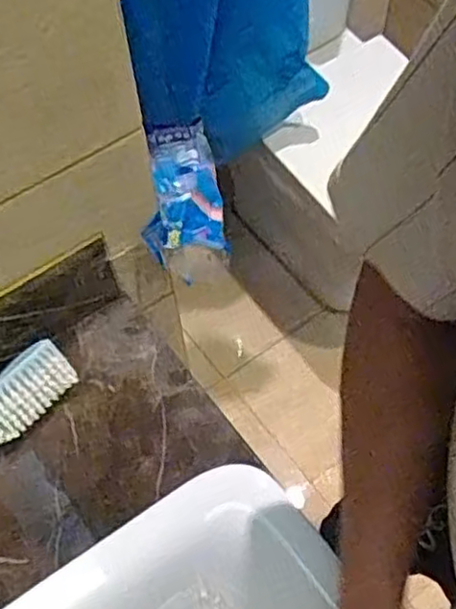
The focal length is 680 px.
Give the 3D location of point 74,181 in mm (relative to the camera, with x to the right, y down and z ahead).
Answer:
(-149, -118, 690)

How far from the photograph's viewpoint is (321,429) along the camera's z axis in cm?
149.9

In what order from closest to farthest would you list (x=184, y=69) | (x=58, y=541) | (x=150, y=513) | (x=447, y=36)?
1. (x=447, y=36)
2. (x=150, y=513)
3. (x=58, y=541)
4. (x=184, y=69)

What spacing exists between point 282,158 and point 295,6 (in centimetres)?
28.2

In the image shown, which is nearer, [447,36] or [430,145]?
[447,36]

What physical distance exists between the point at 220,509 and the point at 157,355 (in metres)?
0.23

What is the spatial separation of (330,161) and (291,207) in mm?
222

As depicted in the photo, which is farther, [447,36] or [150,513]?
[150,513]

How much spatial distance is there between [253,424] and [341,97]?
0.70m

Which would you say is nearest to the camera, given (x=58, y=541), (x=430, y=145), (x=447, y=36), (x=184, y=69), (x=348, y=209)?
(x=447, y=36)

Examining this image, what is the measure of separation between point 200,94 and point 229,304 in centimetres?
59.4

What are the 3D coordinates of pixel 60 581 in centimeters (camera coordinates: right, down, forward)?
(-14.9, 24.7, 59.7)

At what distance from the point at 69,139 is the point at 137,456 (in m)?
0.33

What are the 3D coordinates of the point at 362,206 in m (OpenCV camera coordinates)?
(0.081, -0.058, 0.412)

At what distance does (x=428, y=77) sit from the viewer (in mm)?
322

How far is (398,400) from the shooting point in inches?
18.34

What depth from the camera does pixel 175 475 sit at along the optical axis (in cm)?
73.0

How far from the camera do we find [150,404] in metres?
0.78

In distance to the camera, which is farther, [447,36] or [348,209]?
[348,209]

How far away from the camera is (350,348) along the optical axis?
475 millimetres

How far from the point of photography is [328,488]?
1418 millimetres

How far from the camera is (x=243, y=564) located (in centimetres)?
62.4

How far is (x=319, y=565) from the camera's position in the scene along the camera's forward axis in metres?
0.59
